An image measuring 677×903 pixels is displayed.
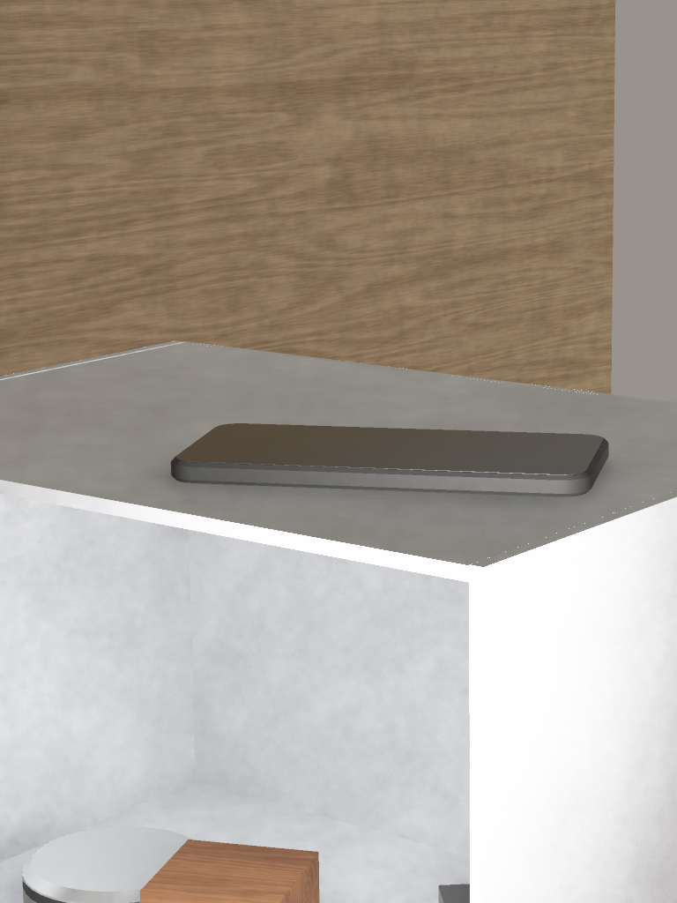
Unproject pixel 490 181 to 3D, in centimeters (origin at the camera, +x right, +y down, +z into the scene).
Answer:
(37.9, -67.3, 593.0)

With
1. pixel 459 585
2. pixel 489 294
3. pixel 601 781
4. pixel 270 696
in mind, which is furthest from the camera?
pixel 489 294

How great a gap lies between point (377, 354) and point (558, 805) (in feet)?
16.085

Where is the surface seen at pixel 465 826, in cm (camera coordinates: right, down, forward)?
(6.1, 18.1, 114.7)

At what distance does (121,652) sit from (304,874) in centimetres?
24.8

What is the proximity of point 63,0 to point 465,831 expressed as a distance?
392.7 cm

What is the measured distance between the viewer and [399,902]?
109.5cm

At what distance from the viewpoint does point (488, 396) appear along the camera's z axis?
3.464ft

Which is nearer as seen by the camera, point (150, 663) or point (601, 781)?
point (601, 781)

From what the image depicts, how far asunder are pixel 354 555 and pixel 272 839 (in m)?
0.407

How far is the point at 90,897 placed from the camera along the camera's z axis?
1.022m

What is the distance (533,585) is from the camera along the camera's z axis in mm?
792

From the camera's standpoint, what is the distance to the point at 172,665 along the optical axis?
4.041 ft

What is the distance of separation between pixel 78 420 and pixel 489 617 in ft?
0.978

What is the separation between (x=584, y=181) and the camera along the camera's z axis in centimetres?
620.8

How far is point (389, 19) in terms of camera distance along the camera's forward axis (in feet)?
18.313

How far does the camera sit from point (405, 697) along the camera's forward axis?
115.7 cm

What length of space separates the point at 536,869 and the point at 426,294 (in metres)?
5.025

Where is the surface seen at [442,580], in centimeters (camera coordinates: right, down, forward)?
(5.0, 6.1, 113.0)

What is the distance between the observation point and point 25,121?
190.35 inches

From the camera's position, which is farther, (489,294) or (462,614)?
(489,294)

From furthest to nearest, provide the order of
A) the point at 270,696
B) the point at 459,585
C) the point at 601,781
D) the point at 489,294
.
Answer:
the point at 489,294 → the point at 270,696 → the point at 459,585 → the point at 601,781
